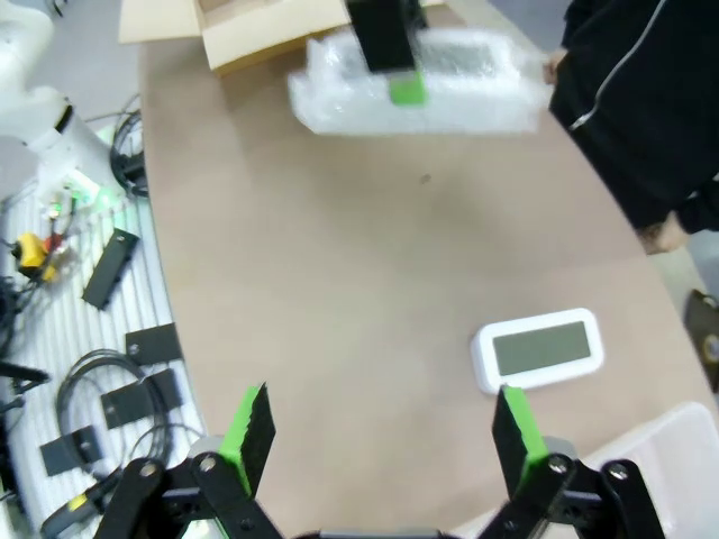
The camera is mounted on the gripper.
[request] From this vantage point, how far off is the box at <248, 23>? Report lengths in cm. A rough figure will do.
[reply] Close to 49 cm.
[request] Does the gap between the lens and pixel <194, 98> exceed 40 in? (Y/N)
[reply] N
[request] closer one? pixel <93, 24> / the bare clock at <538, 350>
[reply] Going with the bare clock at <538, 350>.
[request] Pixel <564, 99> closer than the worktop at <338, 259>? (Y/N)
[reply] N
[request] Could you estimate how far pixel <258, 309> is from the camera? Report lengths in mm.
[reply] 462 mm from the camera.
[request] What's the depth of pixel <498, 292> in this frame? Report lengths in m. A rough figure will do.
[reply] Roughly 0.45 m.
